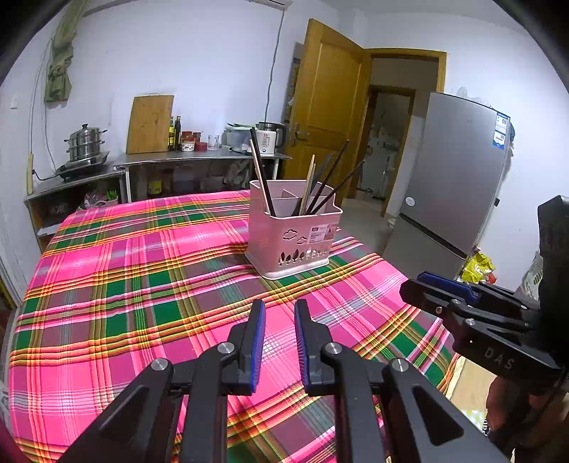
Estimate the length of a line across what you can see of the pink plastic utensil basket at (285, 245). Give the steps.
Real size: about 18.1 cm
Edges: (290, 275), (297, 180)
Size in pixels = sqrt((297 - 290)^2 + (275 - 180)^2) = 95 px
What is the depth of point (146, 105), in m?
1.078
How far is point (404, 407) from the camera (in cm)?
4.5
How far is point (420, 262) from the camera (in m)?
1.062
